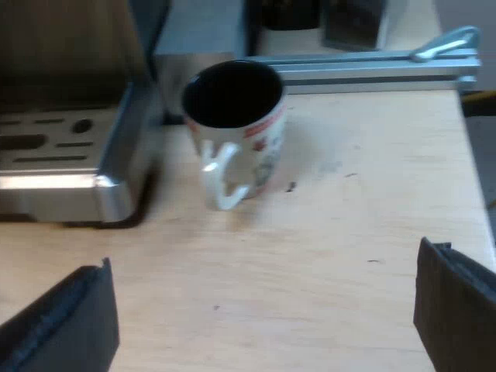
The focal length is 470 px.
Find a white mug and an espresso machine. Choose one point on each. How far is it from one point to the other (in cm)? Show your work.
White mug: pixel (233, 101), depth ≈ 41.7 cm
Espresso machine: pixel (81, 104), depth ≈ 44.4 cm
Gap in the image plane ≈ 14.3 cm
Depth gap = 44.4 - 41.7 = 2.7 cm
Distance = √(gap in the image plane² + depth gap²) = √(14.3² + 2.7²) = 14.6 cm
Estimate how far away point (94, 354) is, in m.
0.098
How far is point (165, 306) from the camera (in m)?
0.368
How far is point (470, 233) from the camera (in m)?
0.386
